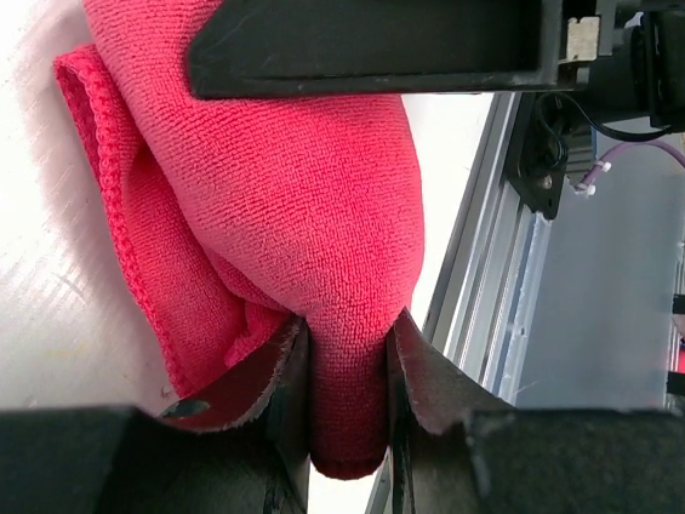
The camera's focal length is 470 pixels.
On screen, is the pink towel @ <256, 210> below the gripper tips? No
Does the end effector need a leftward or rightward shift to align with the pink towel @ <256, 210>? Left!
